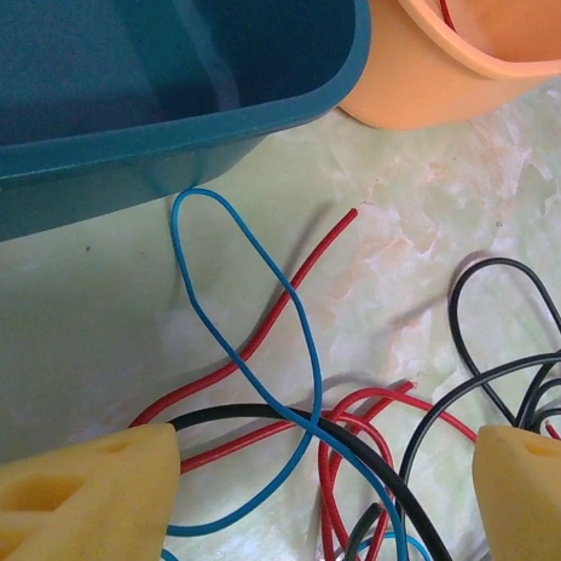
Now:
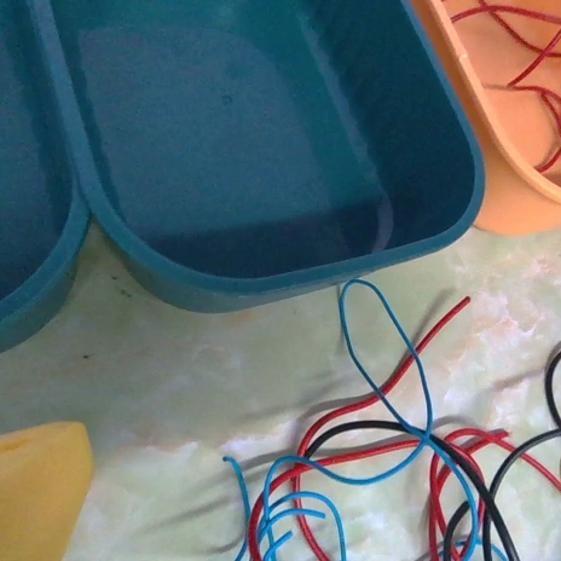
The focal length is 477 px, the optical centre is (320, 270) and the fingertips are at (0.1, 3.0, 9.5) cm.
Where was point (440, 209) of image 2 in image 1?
[307, 62]
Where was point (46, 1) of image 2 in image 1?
out of view
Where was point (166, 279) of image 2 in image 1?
out of view
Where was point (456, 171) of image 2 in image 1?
[327, 6]
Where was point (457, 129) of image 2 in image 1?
out of view
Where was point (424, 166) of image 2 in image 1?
[279, 11]
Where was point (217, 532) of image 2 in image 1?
out of view
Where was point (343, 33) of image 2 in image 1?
out of view
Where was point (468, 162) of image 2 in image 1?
out of view
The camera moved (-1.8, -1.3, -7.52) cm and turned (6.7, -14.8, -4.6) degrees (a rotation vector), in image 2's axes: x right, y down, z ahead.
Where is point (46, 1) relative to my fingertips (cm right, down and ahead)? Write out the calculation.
Same point in image 1: out of view, so can't triangulate
Depth ≈ 16.0 cm
Right of the camera = (x - centre x) × depth / focal length = (46 - 320) × 16.0 / 477 = -9.2 cm
Down from the camera = (y - centre y) × depth / focal length = (1 - 270) × 16.0 / 477 = -9.0 cm
Offset = (right, down, depth) - fingertips = (-9.2, -9.0, 16.0) - (0.1, 3.0, 9.5) = (-9.3, -12.0, 6.5) cm
Is that point where the fingertips would close? no
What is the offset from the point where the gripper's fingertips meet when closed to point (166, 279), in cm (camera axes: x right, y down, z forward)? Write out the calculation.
Same point in image 1: out of view, so can't triangulate
Depth ≈ 14.4 cm
Right of the camera = (x - centre x) × depth / focal length = (166 - 320) × 14.4 / 477 = -4.6 cm
Down from the camera = (y - centre y) × depth / focal length = (279 - 270) × 14.4 / 477 = 0.3 cm
Offset = (right, down, depth) - fingertips = (-4.6, 0.3, 14.4) - (0.1, 3.0, 9.5) = (-4.7, -2.7, 4.9) cm
Is that point where the fingertips would close? no
